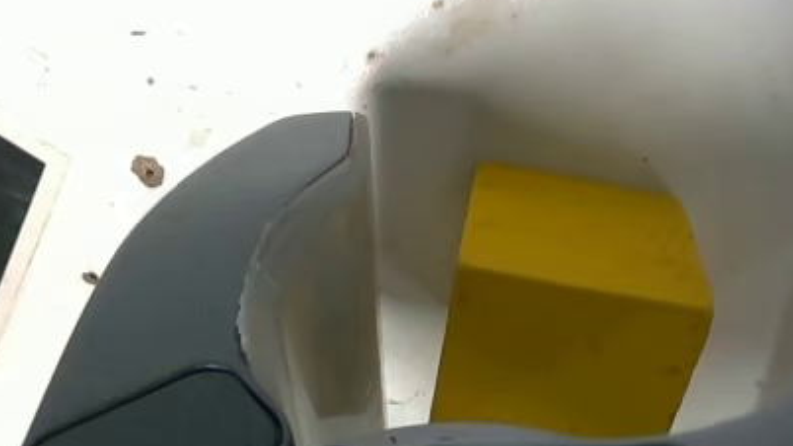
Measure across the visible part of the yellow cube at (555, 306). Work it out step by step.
Actual size ≈ 3.8 cm
Opposite edges: (454, 290), (707, 332)
Size in pixels = √((707 - 454)² + (332 - 290)²) = 256 px
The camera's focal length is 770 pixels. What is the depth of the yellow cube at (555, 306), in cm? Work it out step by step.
Distance from the camera = focal length × actual size / size in pixels = 770 × 3.8 / 256 = 11.4 cm
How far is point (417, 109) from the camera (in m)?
0.15
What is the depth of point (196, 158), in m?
0.17
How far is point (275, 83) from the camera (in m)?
0.16
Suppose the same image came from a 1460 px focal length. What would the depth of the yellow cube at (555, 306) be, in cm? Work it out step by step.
Distance from the camera = focal length × actual size / size in pixels = 1460 × 3.8 / 256 = 21.7 cm
